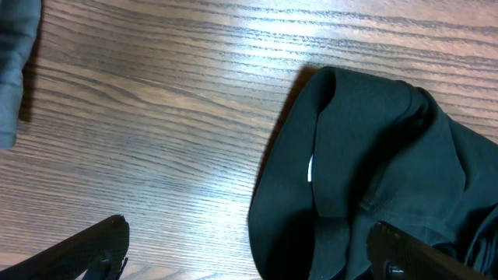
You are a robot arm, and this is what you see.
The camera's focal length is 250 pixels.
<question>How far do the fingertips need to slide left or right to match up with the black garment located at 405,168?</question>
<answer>Just about 114 millimetres right.</answer>
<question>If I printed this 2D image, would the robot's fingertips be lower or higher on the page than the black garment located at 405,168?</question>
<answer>The robot's fingertips are lower in the 2D image.</answer>
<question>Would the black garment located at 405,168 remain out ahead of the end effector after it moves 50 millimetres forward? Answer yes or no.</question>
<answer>Yes</answer>
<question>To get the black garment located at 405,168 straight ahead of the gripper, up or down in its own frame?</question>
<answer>Go down.</answer>
